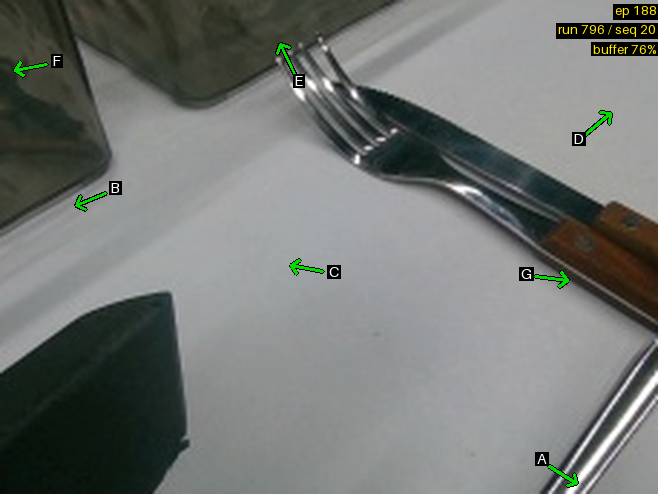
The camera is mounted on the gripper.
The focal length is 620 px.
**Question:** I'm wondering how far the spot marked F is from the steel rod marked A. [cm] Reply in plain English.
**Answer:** The distance of the steel rod marked A from the spot marked F is about 16 centimetres.

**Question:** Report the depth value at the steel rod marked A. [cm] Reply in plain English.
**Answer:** From where the picture was taken, the steel rod marked A is about 13 centimetres away.

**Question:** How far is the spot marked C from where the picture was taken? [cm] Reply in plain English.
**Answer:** The z-distance from the camera to the spot marked C is 18 centimetres.

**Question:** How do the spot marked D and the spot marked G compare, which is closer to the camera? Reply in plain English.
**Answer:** The nearer to the camera, of the spot marked D and the spot marked G, is the spot marked G.

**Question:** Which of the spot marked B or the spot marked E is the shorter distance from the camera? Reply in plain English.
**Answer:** Weighing the spot marked B against the spot marked E for camera distance, the nearer is the spot marked B.

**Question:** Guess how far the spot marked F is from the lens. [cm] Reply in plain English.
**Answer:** Seen from the camera, the spot marked F lies at a depth of 16 centimetres.

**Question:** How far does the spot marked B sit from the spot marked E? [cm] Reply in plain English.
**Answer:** Straight-line distance, the spot marked E to the spot marked B: 9 centimetres.

